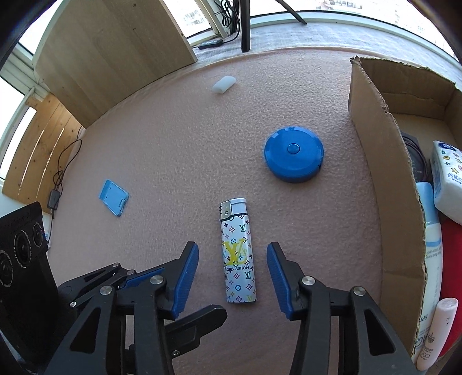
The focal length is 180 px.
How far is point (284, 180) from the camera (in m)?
0.14
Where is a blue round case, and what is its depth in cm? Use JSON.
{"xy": [293, 154], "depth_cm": 13.2}
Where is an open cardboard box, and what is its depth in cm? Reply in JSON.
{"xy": [384, 173], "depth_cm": 8.5}
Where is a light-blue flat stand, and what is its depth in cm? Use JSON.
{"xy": [113, 197], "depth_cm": 22.4}
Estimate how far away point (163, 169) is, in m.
0.20
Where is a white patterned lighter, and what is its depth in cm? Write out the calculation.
Location: (237, 253)
Opposite edges: (222, 252), (252, 249)
Span in the image = √((252 - 222)² + (252 - 249)²) = 30 px
Actual span ≈ 2.3 cm
Distance from the camera = focal length · actual span / span in the image = 180 · 2.3 / 30 = 13.8 cm
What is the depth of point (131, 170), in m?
0.23
